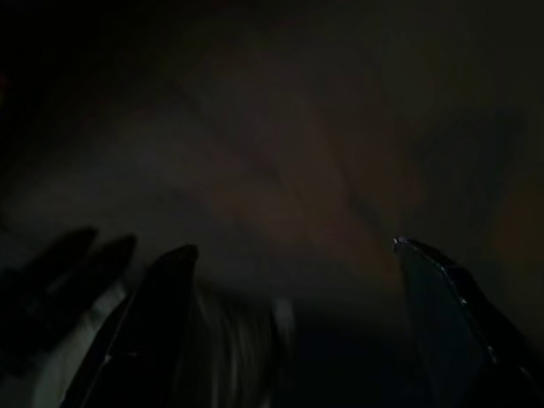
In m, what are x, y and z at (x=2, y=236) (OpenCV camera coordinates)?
(-0.664, 0.081, 0.865)

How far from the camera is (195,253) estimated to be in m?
0.11

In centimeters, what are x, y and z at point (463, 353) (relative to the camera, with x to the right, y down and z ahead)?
(4.0, 3.1, 7.5)

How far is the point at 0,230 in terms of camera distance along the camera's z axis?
85.5 cm

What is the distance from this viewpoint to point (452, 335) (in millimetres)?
79

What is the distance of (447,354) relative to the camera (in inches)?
3.18

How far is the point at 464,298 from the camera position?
0.253 feet

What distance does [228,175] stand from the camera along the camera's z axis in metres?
0.36

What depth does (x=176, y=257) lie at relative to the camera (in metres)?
0.10

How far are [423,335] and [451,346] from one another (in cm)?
1.5

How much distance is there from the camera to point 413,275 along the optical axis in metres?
0.10

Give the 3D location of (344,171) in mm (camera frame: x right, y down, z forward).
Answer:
(59, -27, 291)

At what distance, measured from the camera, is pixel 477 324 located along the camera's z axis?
0.07m
